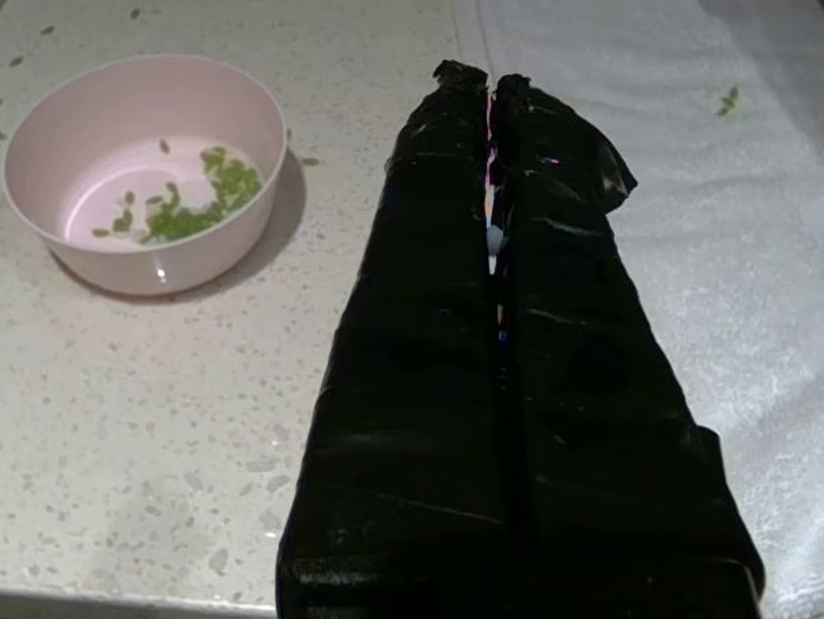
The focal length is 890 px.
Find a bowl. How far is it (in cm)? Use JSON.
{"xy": [113, 138], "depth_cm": 42.2}
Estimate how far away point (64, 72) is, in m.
0.479
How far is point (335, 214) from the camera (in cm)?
41.4
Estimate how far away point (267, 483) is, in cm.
32.4
